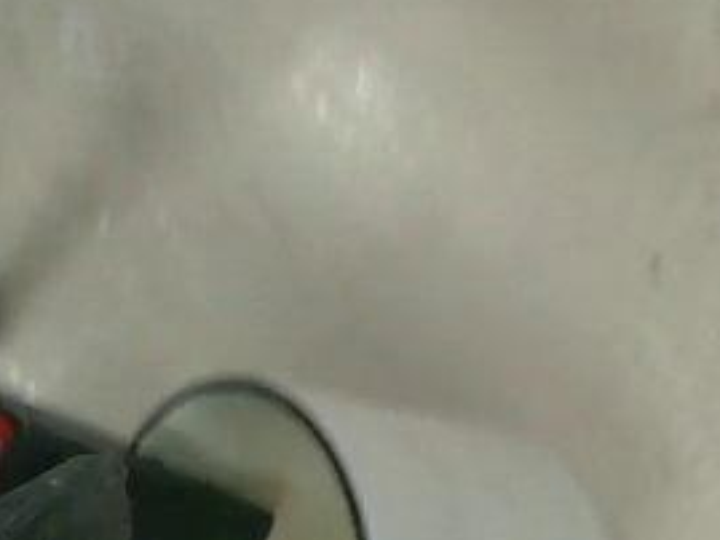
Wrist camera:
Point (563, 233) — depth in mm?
Approx. 363 mm
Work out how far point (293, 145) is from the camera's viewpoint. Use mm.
Approx. 383 mm
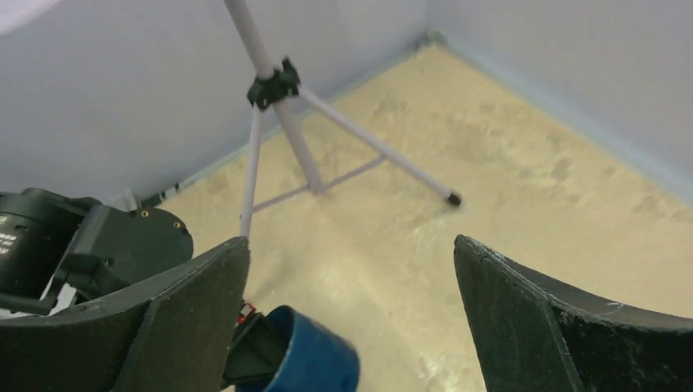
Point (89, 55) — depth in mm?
Approx. 506 mm
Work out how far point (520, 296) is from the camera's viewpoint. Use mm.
Approx. 89 mm
